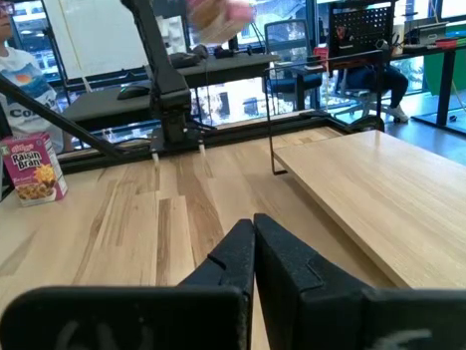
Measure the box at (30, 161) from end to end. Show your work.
Actual span ≈ 12.3 cm
Edges: (22, 136), (44, 201)
Span in pixels = √((44 - 22)² + (201 - 136)²) = 69 px
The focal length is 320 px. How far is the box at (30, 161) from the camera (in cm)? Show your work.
Distance from the camera = focal length × actual span / span in pixels = 320 × 12.3 / 69 = 57.0 cm
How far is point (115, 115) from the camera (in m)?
1.05
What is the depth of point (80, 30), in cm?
264.4
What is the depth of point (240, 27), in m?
0.41
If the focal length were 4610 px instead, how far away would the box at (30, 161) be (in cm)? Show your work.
Distance from the camera = focal length × actual span / span in pixels = 4610 × 12.3 / 69 = 821.8 cm
